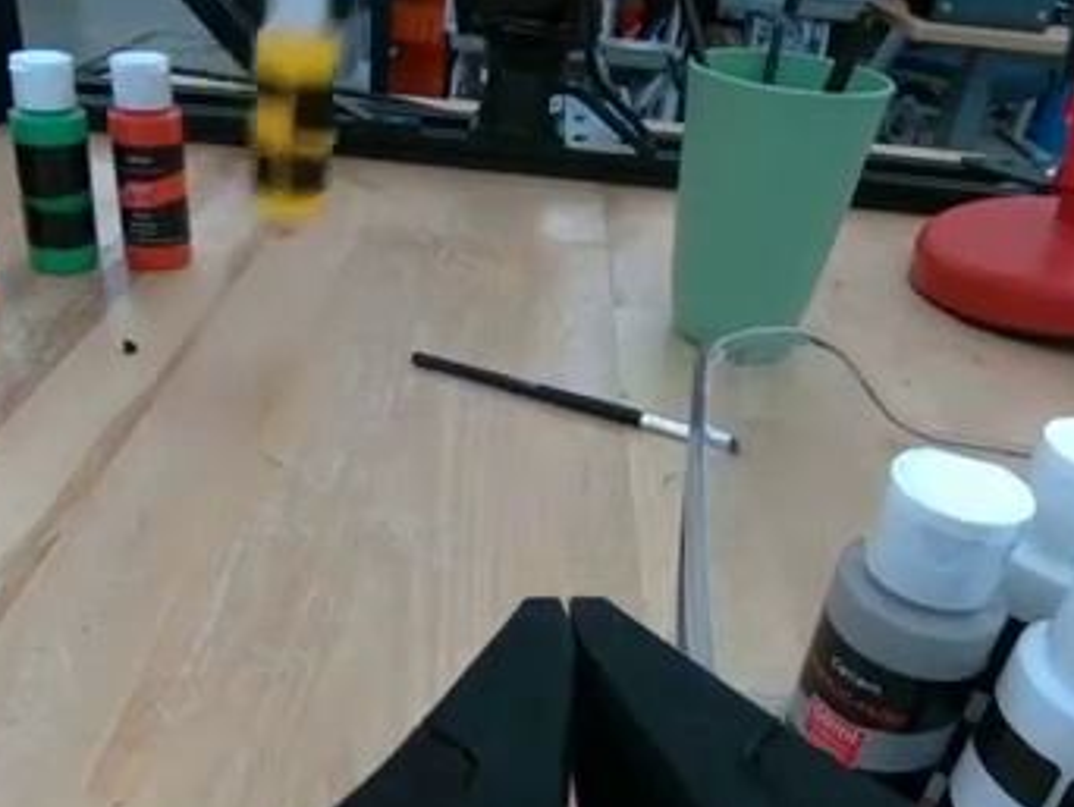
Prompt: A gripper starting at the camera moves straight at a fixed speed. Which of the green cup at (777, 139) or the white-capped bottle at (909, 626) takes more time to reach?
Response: The green cup

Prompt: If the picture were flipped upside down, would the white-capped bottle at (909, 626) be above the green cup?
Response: Yes

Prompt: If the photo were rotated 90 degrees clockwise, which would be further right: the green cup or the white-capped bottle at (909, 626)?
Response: The green cup

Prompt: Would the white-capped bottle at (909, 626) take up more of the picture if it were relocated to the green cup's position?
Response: No

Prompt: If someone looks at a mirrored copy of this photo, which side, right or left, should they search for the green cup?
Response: Left

